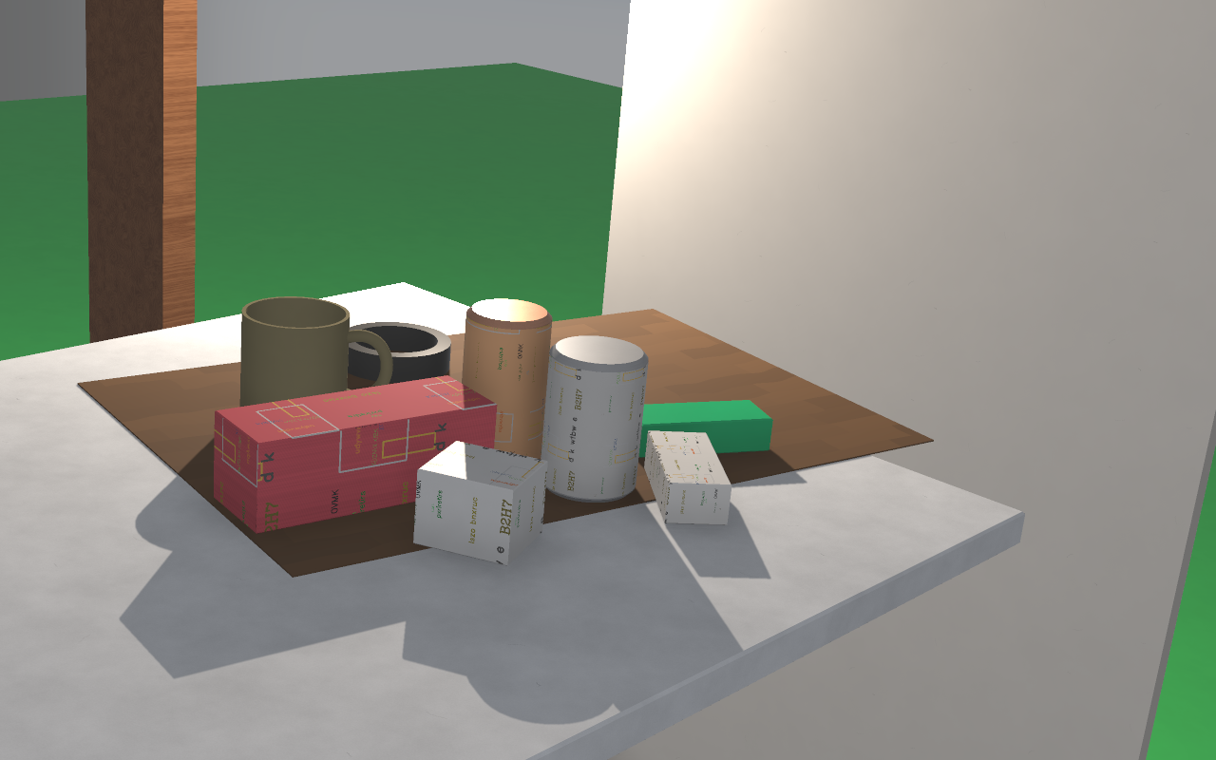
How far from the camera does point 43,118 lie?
560.7 centimetres

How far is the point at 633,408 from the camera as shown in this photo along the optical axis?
1250mm

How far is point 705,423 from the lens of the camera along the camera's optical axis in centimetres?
136.8

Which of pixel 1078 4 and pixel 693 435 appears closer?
pixel 693 435

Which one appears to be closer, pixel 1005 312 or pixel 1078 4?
pixel 1078 4

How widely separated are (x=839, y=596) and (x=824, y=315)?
28.21 inches

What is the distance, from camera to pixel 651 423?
4.442 feet

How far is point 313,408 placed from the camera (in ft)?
3.977

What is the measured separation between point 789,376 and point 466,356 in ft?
1.338

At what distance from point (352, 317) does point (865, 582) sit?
663mm

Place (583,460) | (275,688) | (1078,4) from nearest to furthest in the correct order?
1. (275,688)
2. (583,460)
3. (1078,4)

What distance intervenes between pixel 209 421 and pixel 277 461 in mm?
220

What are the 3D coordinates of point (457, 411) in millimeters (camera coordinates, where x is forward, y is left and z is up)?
(1234, 110, -23)

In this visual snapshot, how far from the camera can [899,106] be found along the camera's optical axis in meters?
1.722

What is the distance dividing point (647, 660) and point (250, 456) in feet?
1.029

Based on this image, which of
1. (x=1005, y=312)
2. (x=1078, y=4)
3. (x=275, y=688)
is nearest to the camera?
(x=275, y=688)

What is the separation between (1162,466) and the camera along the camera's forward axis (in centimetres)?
160.4

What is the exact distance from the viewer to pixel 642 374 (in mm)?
1249

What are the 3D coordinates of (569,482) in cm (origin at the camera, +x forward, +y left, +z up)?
(125.8, 2.9, -7.6)

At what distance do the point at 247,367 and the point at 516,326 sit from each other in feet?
0.756

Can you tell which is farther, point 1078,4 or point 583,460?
point 1078,4

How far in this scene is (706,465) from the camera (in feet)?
4.165

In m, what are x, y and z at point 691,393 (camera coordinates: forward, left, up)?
(1.517, -0.075, -0.012)
